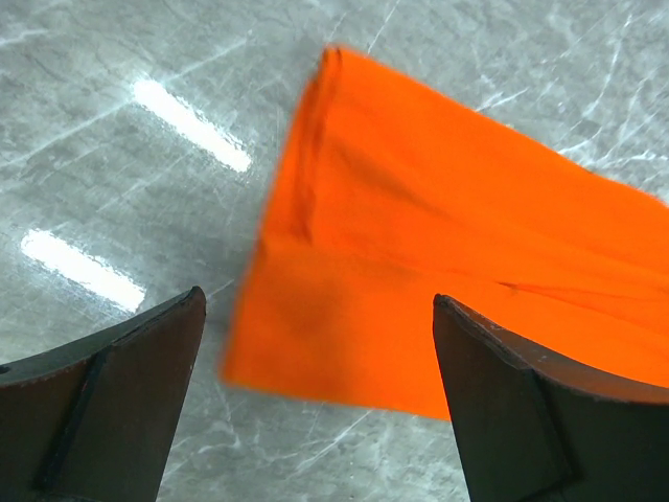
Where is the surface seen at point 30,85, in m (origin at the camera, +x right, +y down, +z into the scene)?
(-0.142, -0.079, 0.190)

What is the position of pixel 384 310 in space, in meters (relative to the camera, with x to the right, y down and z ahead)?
(0.033, 0.036, 0.263)

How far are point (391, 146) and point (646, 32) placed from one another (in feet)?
0.771

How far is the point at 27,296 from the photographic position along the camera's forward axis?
0.663 feet

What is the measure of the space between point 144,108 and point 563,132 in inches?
11.00

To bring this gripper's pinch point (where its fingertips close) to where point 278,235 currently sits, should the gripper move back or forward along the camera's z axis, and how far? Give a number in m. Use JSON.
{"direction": "forward", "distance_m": 0.086}

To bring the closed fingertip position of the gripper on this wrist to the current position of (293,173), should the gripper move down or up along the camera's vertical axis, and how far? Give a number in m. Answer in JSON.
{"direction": "up", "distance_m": 0.063}

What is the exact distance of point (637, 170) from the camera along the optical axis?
0.325 meters

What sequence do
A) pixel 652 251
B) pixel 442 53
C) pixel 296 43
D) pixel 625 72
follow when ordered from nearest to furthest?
pixel 296 43, pixel 442 53, pixel 625 72, pixel 652 251

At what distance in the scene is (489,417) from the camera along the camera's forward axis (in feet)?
0.309

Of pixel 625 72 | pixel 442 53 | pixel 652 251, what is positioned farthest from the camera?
pixel 652 251

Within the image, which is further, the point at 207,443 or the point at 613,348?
the point at 613,348

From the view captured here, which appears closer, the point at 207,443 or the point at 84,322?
the point at 84,322

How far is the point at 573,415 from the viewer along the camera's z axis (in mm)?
61

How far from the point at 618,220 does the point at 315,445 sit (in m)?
0.282

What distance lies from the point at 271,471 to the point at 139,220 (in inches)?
6.83

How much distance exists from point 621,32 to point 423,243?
0.224 m

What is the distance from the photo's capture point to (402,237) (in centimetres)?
25.9

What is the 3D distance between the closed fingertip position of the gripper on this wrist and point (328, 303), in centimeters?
10.2

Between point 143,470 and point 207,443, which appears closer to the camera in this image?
point 143,470

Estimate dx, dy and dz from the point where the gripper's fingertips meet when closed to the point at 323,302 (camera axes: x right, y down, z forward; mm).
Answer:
(0, 12, 100)

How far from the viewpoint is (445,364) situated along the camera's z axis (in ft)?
0.430

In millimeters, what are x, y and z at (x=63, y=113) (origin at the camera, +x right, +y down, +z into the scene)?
(-131, -68, 196)

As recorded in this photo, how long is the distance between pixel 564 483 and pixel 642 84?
0.361 meters

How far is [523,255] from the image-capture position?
28.9 cm

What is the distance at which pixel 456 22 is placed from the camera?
0.840 feet

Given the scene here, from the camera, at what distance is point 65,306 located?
8.18 inches
